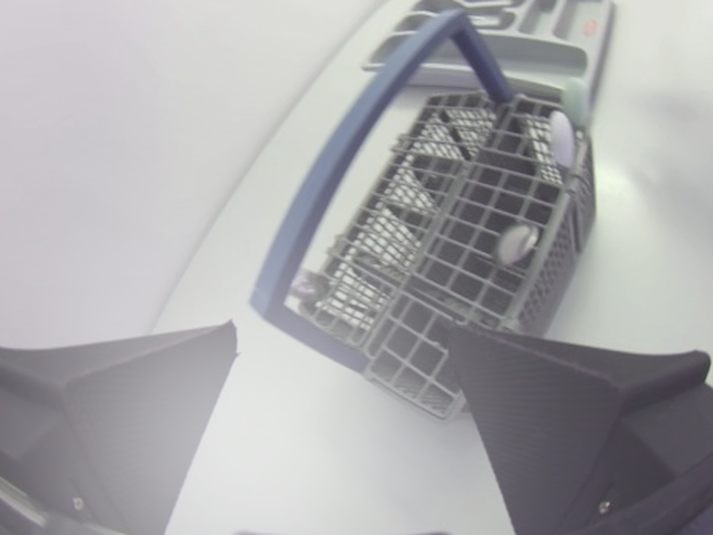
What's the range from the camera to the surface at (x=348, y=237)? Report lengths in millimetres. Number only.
263
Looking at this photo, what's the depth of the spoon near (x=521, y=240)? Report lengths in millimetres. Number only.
187
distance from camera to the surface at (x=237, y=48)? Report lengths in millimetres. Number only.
575
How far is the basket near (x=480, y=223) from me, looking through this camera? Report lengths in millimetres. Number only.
206
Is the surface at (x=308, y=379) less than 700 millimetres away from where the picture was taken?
Yes.
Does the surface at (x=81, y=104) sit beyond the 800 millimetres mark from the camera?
No.
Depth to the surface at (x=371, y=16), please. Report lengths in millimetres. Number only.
713
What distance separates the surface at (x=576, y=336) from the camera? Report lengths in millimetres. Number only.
243
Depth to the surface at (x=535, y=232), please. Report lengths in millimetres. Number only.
188
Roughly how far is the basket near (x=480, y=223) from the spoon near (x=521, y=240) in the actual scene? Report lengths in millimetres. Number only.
29
